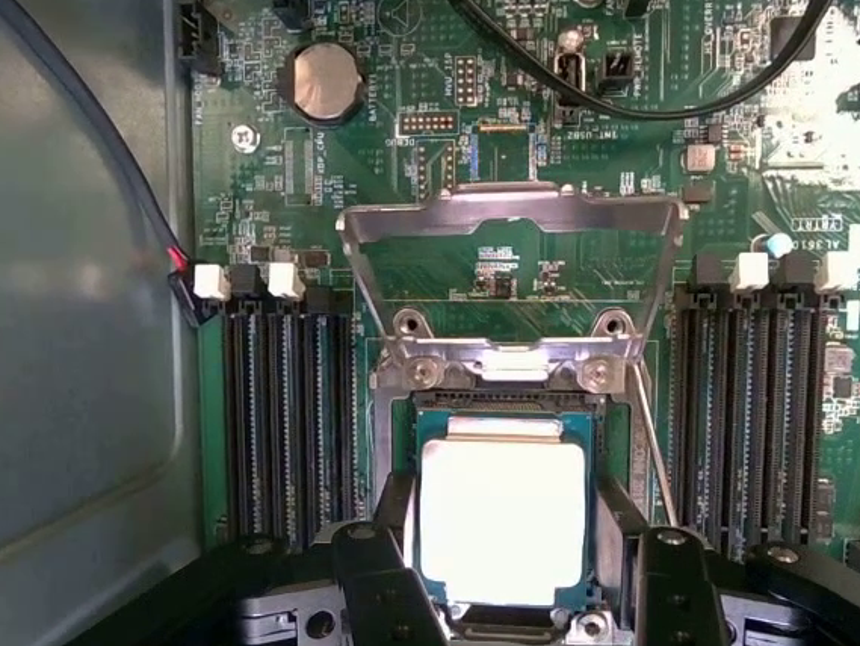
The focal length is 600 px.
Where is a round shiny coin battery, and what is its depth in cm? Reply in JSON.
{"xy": [322, 80], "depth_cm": 16.1}
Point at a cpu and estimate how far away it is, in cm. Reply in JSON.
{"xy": [502, 516], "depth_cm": 14.3}
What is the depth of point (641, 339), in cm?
16.0
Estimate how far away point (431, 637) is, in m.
0.077
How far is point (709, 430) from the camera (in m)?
0.160
